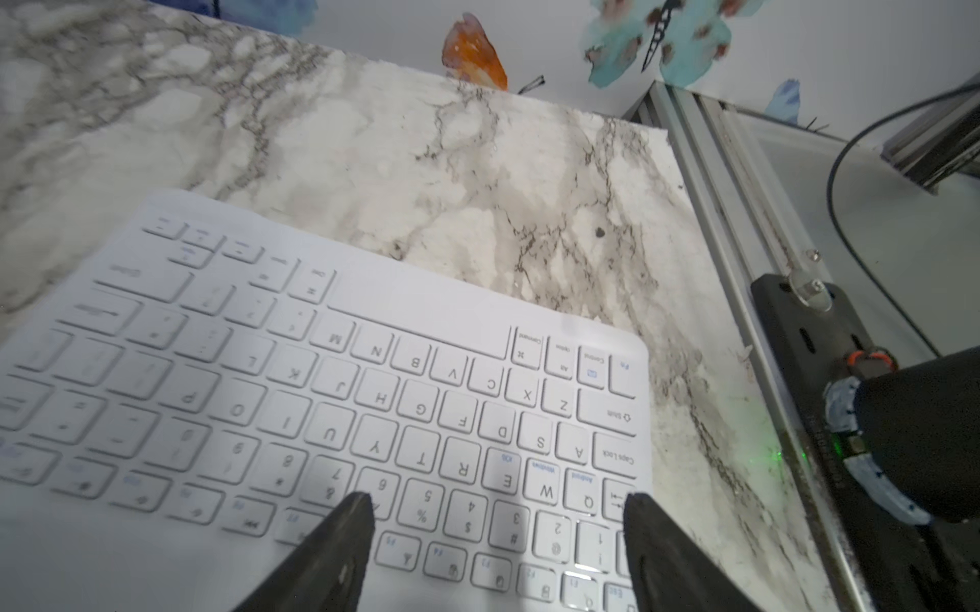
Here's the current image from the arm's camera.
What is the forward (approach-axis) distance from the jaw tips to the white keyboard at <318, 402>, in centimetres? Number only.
4.5
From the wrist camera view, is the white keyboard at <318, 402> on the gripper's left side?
Yes
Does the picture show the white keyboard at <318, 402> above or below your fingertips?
Above
